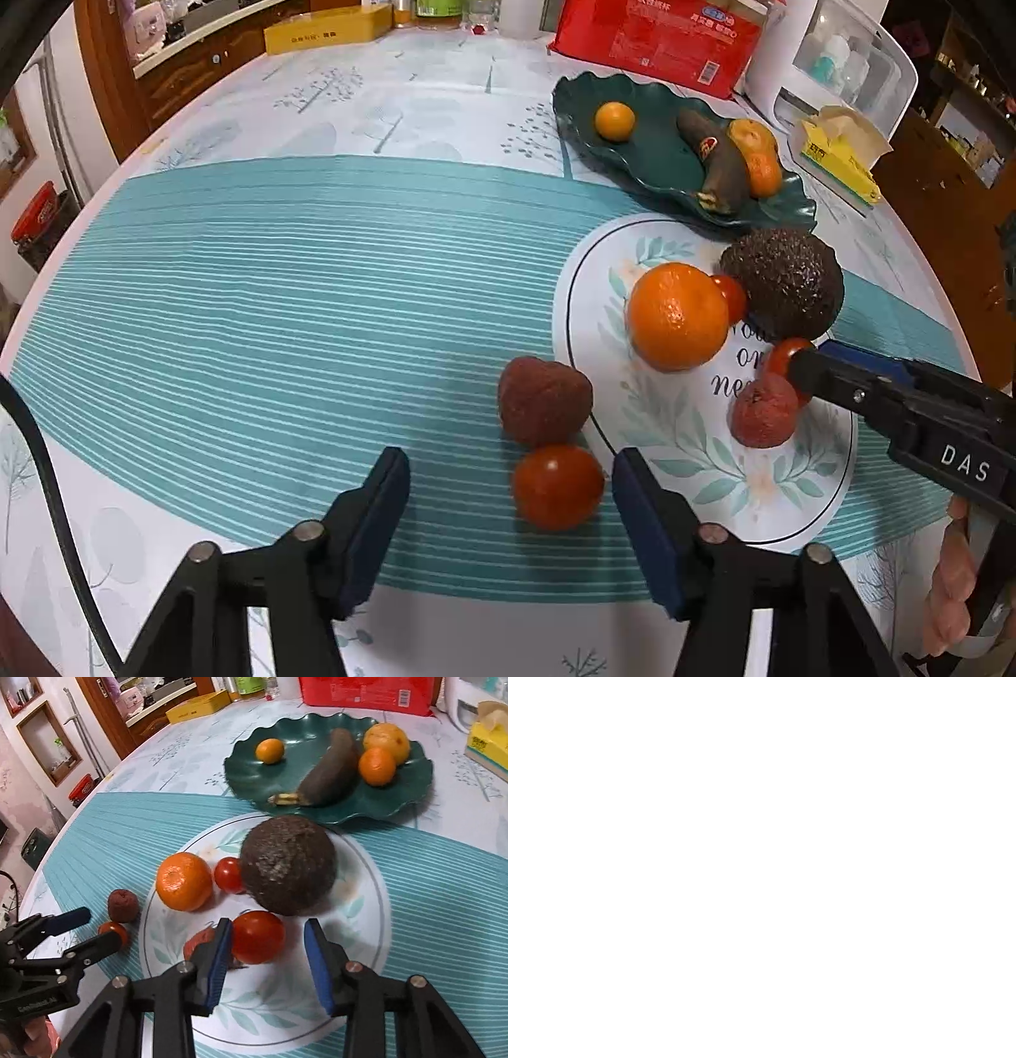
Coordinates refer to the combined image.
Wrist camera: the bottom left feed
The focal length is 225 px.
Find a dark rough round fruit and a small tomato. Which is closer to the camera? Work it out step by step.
Dark rough round fruit: at (289, 864), depth: about 11.6 cm
Small tomato: at (228, 875), depth: about 15.6 cm
Compare the depths: 11.6 < 15.6
Closer: dark rough round fruit
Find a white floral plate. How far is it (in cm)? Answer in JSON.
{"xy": [370, 907], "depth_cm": 14.2}
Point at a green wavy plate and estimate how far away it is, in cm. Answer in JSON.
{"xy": [249, 774], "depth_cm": 23.8}
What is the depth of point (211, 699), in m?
0.462
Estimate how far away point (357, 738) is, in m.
0.256
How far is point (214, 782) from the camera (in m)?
0.268
